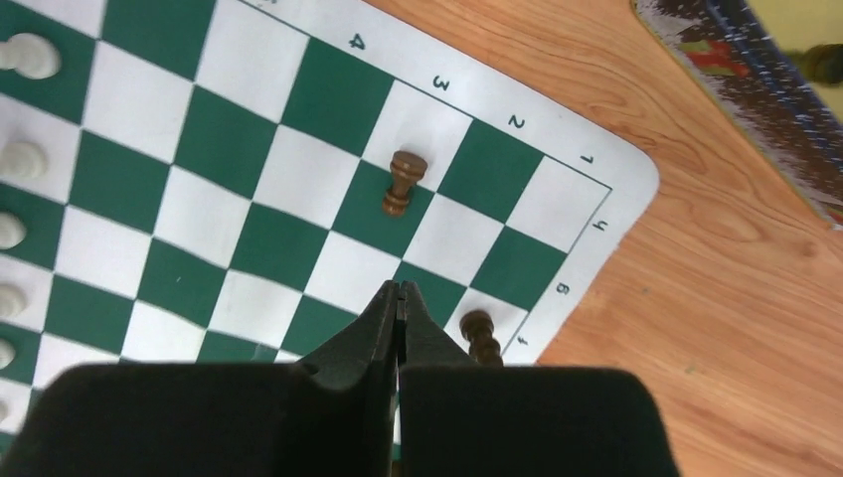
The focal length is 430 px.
**Say whether the board seen at (227, 111) is less than 7 cm from the pincer tips.**
nope

**Am I, at my fingertips, closer than 9 cm to the dark brown pawn seen at (408, 166)?**
yep

